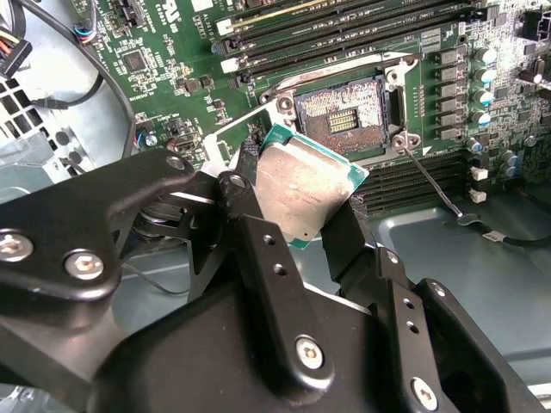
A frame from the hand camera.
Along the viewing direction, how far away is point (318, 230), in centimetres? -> 15.3 centimetres
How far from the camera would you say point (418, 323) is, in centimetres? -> 8.8 centimetres
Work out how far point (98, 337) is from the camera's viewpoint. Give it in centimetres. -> 6.2 centimetres
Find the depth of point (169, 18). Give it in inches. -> 7.9 inches
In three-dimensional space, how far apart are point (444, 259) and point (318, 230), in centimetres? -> 13.3 centimetres
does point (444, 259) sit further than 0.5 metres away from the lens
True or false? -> False
